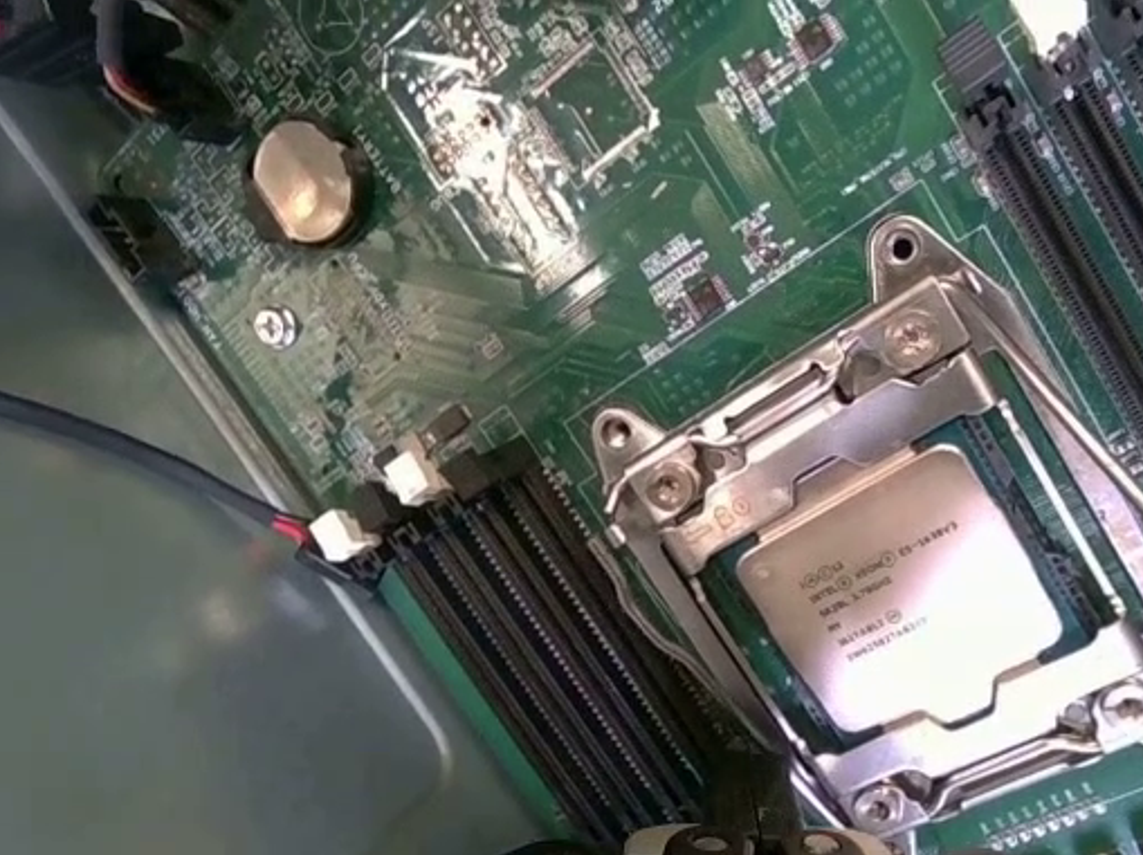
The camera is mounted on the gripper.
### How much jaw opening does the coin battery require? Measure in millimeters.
Looks like 22 mm.

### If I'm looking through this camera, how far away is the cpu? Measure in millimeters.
Close to 146 mm.

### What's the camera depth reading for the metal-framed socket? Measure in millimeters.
153 mm from the camera.

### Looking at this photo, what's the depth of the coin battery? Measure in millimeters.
154 mm from the camera.

